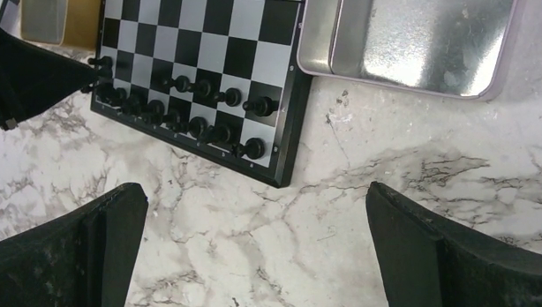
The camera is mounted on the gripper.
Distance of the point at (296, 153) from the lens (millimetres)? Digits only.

308

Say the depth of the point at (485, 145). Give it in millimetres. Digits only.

232

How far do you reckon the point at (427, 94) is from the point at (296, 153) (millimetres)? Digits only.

108

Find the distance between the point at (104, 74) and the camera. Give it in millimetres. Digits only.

421

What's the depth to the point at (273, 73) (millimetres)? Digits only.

296

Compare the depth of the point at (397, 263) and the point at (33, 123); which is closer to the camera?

point at (397, 263)

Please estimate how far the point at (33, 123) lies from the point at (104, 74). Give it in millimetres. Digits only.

241

